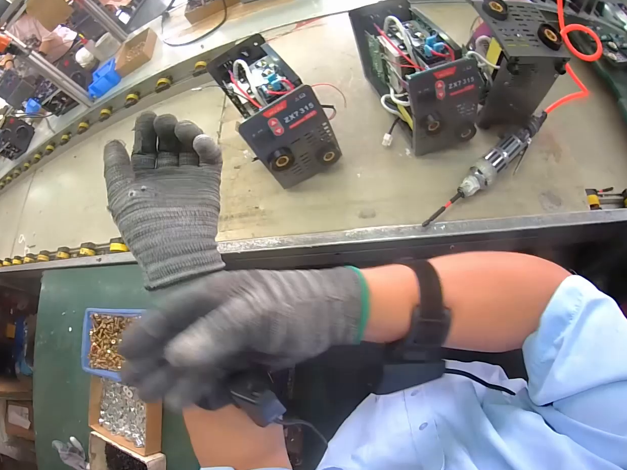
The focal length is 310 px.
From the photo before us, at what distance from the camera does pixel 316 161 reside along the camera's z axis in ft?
1.594

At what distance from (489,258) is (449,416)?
0.172 m

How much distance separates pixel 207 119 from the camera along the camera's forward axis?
74.2 cm

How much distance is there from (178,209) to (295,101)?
240 mm

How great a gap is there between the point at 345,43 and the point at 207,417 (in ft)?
2.400

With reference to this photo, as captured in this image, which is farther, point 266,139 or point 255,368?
point 266,139

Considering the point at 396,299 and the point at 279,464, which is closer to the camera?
the point at 396,299

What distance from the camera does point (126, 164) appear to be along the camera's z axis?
223 millimetres

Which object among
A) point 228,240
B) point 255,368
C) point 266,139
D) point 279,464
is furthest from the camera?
point 228,240

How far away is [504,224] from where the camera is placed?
1.334 feet

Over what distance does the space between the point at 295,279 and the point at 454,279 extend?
126 millimetres

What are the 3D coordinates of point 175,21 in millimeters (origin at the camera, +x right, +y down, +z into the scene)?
(-495, -861, 925)

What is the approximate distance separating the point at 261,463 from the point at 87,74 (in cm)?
139.2

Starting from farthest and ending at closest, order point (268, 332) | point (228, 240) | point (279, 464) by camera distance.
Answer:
point (228, 240), point (279, 464), point (268, 332)

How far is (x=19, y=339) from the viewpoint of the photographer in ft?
3.409

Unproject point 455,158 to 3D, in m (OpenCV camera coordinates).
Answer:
(0.239, -0.127, 0.467)

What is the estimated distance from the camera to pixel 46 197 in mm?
924

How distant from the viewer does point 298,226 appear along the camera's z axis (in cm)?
49.5

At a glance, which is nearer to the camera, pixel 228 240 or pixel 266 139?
pixel 266 139

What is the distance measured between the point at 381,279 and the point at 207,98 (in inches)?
29.61

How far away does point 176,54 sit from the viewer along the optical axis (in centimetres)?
83.4

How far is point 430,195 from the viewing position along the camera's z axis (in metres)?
0.457

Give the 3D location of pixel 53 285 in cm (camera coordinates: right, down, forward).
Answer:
(-69.7, 13.2, 61.3)
